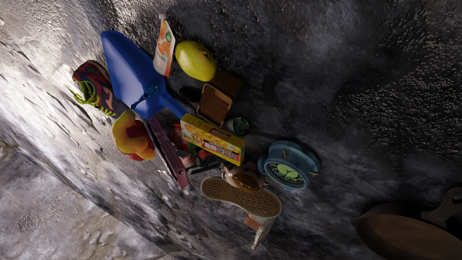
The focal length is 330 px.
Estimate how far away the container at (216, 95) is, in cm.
67.1
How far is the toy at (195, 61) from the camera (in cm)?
64.6
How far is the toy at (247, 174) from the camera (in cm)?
80.5
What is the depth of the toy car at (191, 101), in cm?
74.9
